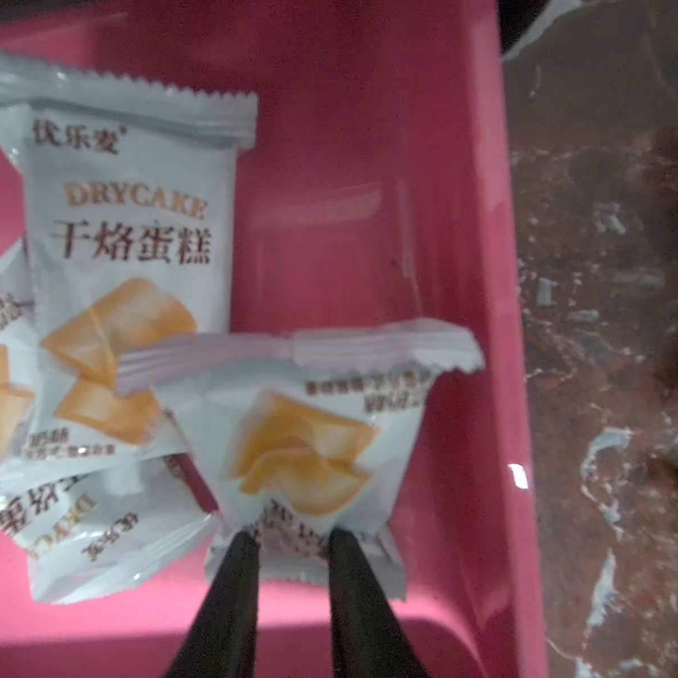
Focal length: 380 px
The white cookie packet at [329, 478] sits 1.1 in from the gripper's fingertips.
